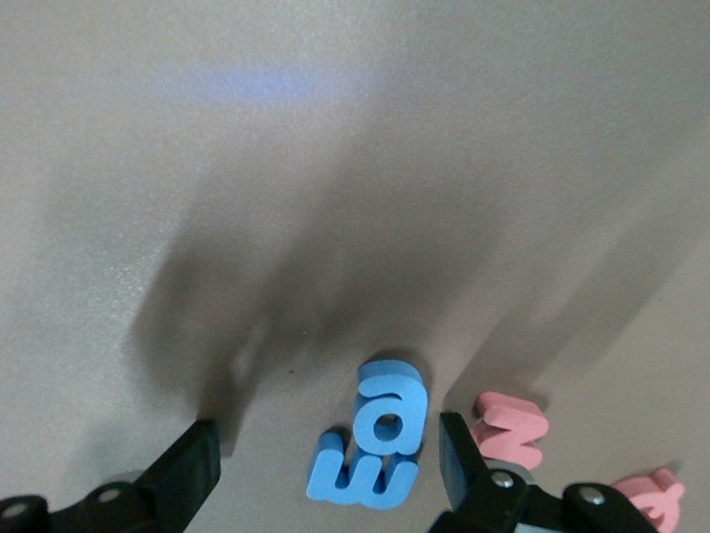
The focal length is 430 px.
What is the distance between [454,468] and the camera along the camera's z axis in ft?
0.420

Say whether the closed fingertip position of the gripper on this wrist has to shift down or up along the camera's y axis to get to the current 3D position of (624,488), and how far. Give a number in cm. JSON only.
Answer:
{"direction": "down", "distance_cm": 2.7}

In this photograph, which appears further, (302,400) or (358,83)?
(302,400)

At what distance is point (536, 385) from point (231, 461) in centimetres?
11.0

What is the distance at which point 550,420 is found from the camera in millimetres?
156

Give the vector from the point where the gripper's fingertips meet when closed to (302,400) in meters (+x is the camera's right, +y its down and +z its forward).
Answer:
(-0.008, -0.016, -0.021)

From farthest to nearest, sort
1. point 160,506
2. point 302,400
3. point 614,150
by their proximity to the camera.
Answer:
point 302,400, point 614,150, point 160,506

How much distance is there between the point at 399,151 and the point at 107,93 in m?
0.075

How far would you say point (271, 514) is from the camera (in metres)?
0.161

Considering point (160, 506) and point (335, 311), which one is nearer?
point (160, 506)

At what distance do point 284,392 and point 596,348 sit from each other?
107mm

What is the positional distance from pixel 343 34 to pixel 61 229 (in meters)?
0.091

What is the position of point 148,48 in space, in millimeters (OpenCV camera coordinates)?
(-50, -53, 102)

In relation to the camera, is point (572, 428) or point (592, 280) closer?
point (592, 280)

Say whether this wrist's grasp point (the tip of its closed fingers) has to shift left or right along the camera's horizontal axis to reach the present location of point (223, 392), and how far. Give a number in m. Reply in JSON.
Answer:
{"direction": "left", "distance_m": 0.033}

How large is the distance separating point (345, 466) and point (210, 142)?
11.8 centimetres

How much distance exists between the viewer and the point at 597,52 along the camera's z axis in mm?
112

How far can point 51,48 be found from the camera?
0.330 feet

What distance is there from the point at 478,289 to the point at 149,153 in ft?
0.333

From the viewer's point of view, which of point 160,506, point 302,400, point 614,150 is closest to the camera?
point 160,506

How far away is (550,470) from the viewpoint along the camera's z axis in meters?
0.165

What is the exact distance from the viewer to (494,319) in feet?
0.454

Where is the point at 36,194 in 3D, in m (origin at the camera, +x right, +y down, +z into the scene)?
(-0.085, -0.019, 0.112)

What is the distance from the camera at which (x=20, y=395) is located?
5.24 inches

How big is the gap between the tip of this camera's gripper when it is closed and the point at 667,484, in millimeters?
134

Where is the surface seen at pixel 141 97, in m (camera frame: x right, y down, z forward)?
(-0.054, -0.043, 0.106)

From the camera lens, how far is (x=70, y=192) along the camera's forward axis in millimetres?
113
